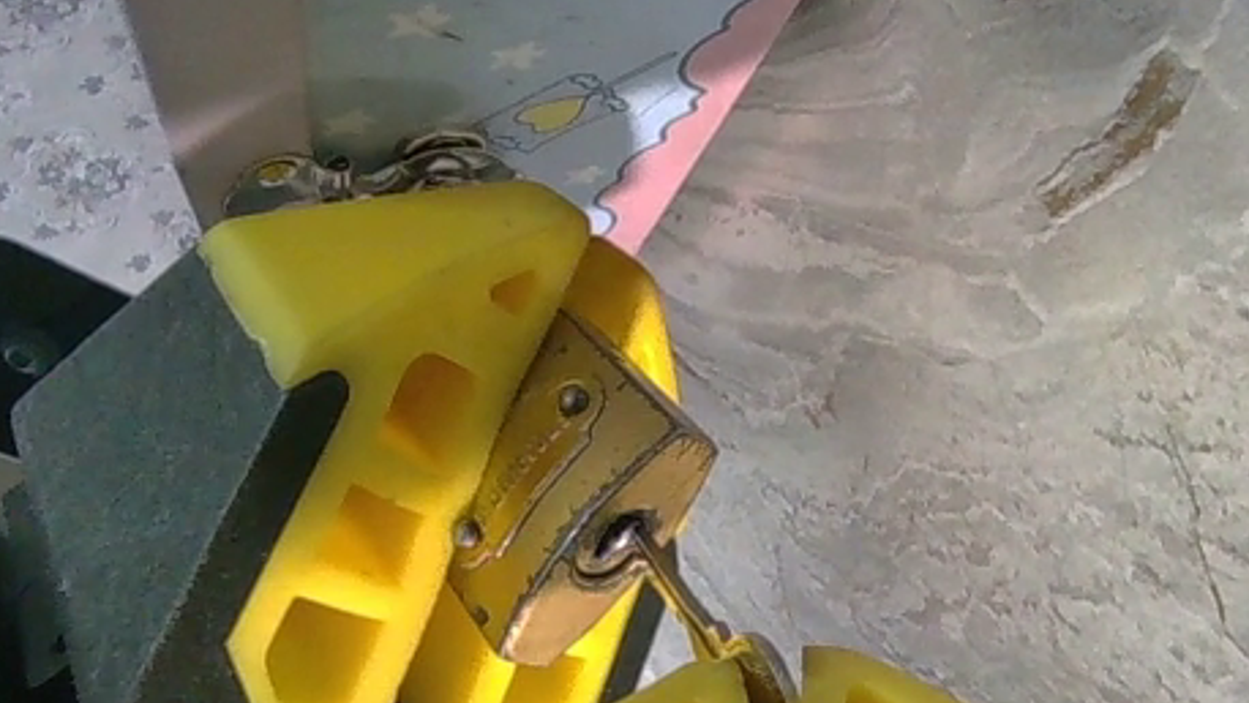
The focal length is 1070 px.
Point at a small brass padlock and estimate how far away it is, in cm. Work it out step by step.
Pixel: (560, 478)
Edge pixels: (502, 656), (642, 375)
Apparent span = sqrt((642 - 502)^2 + (656 - 375)^2) = 314 px
Real span: about 3.1 cm
Depth = focal length * real span / apparent span = 1070 * 3.1 / 314 = 10.6 cm
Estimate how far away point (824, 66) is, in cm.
14.6
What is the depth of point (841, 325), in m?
0.160
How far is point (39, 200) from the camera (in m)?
0.652
